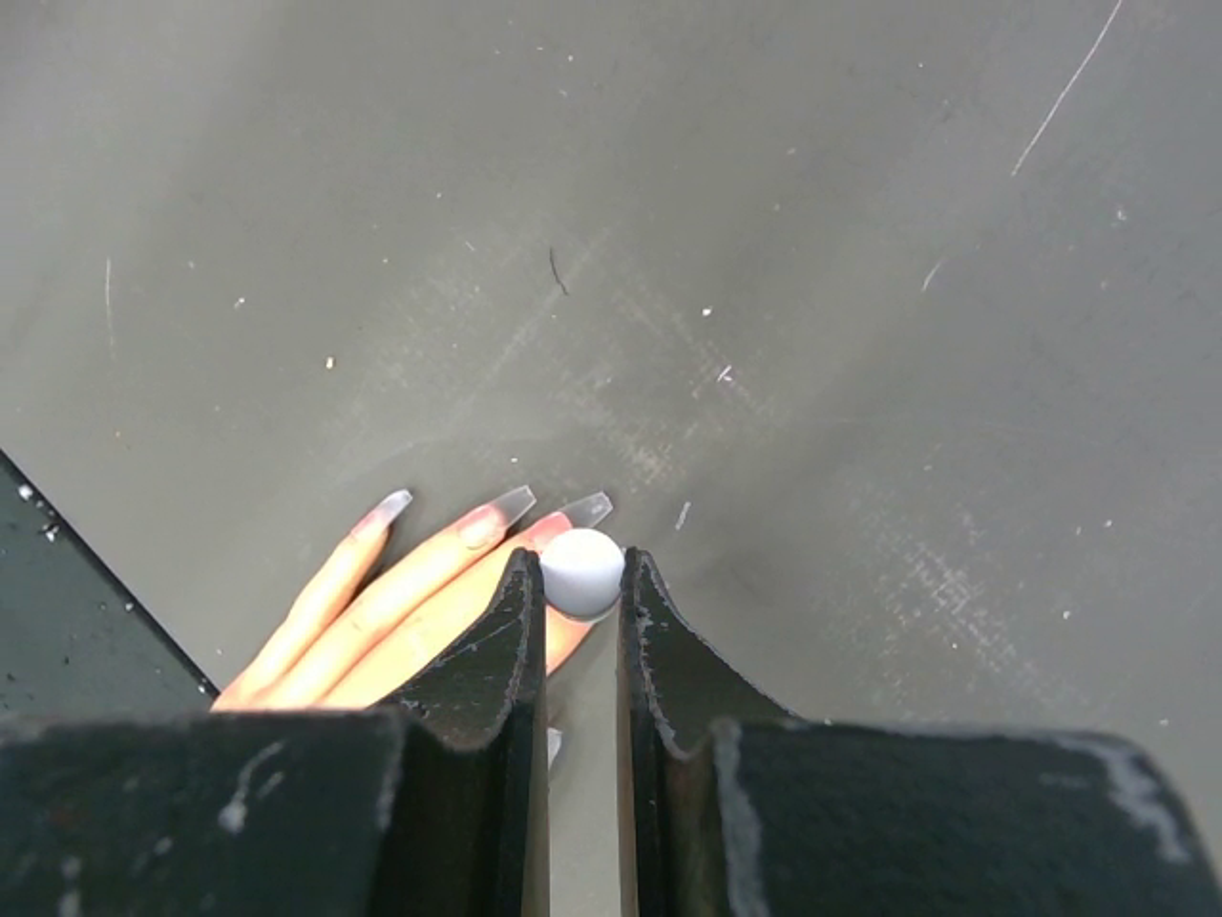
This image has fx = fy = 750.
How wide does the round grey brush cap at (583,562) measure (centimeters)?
about 1.4 cm
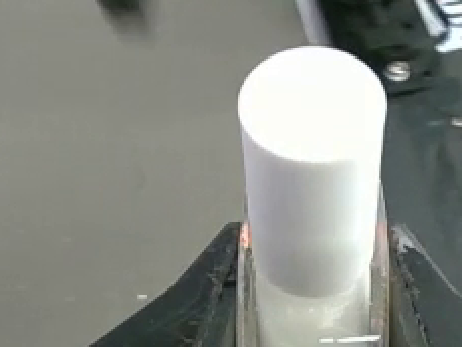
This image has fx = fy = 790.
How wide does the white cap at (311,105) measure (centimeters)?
about 1.4 cm
